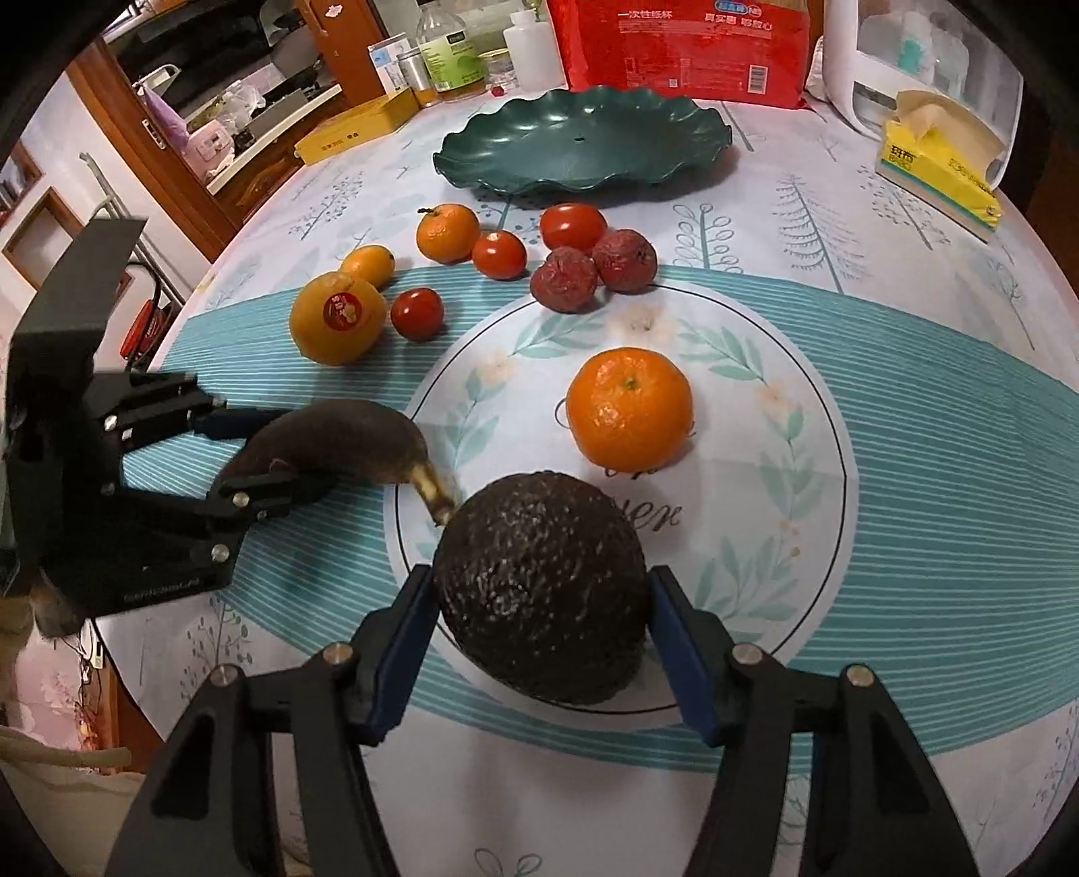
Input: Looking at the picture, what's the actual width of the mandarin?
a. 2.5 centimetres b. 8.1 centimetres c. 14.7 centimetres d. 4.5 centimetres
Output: d. 4.5 centimetres
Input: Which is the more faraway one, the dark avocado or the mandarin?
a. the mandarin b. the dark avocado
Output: a. the mandarin
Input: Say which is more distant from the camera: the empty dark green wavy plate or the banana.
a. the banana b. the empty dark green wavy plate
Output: b. the empty dark green wavy plate
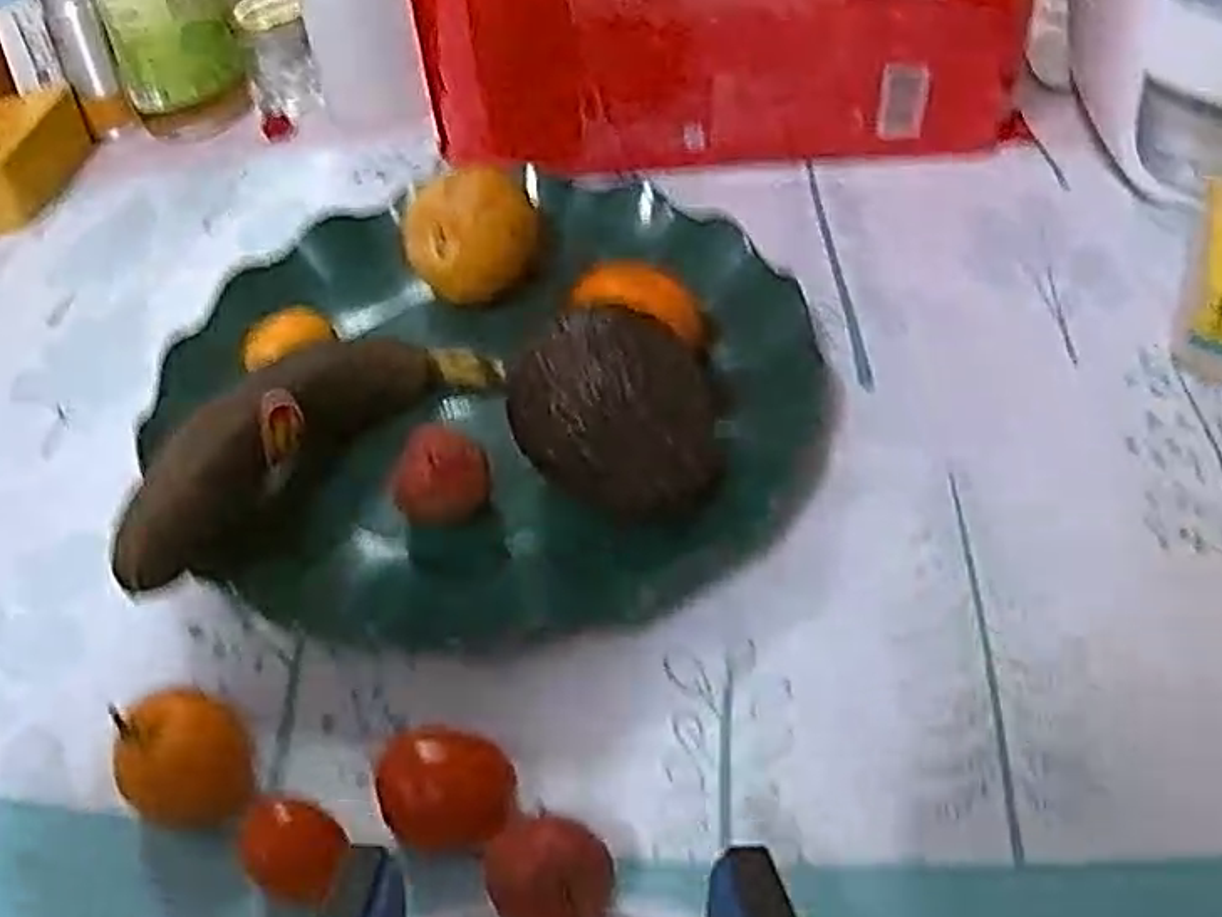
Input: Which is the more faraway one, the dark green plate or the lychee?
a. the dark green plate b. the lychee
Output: a. the dark green plate
